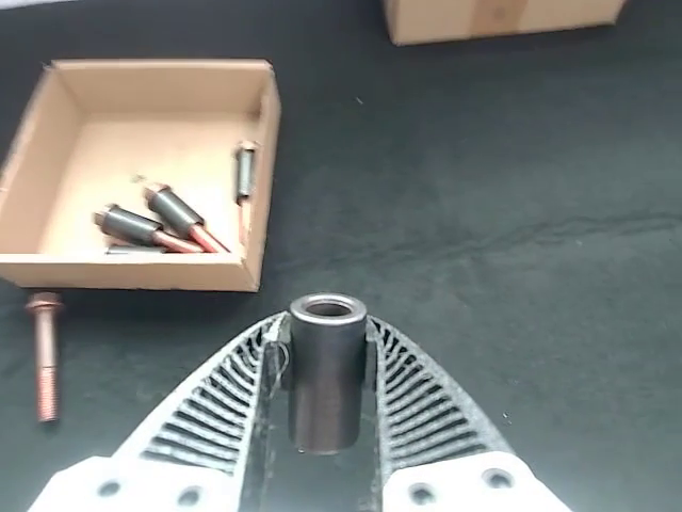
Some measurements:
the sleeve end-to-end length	4.2 centimetres
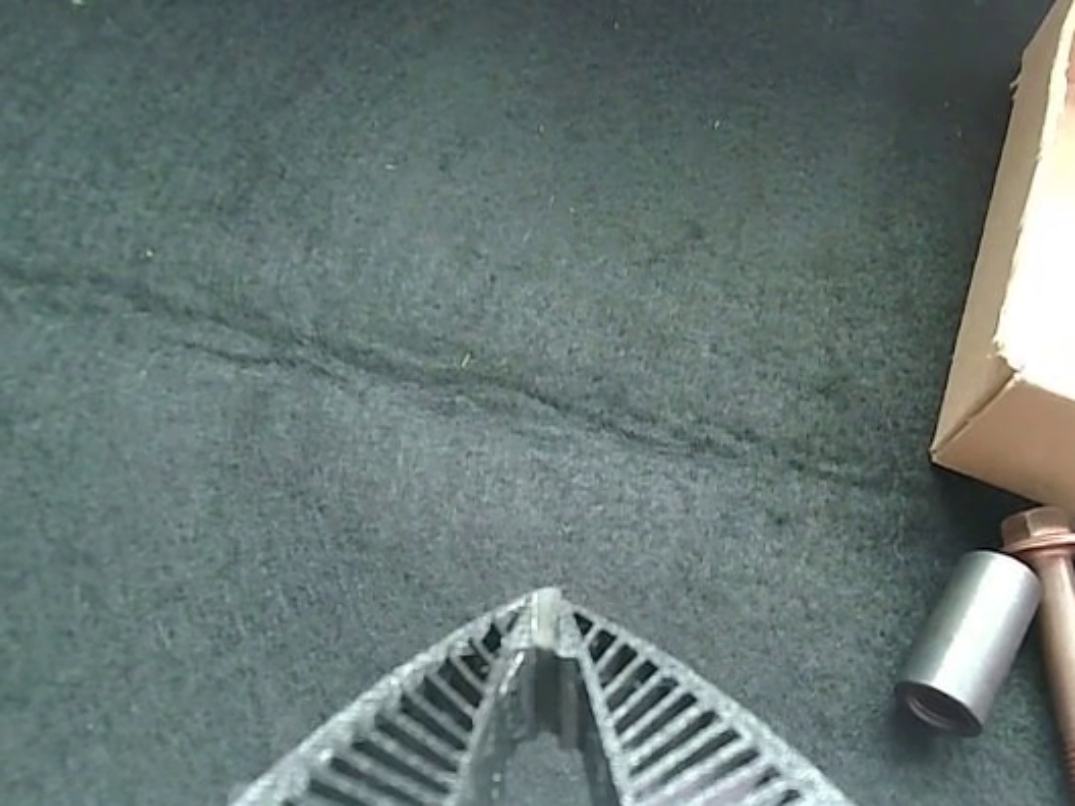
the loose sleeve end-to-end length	3.8 centimetres
